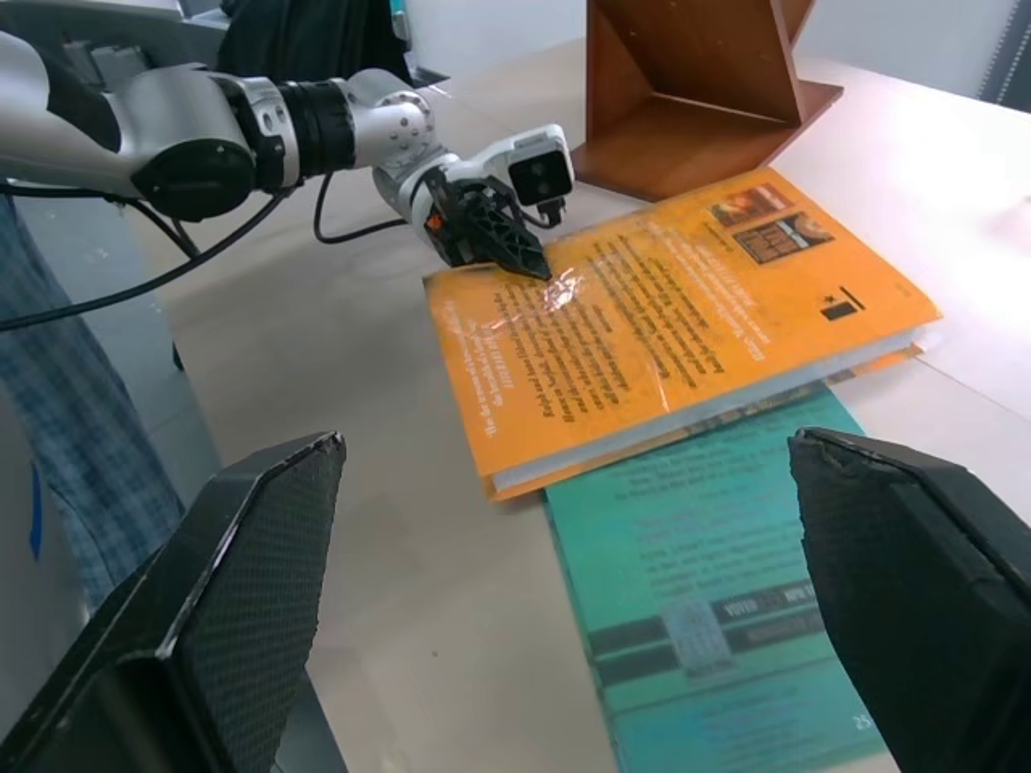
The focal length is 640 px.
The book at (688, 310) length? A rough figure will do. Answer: 257 millimetres, roughly.
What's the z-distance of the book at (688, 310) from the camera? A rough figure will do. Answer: It's roughly 362 millimetres from the lens.
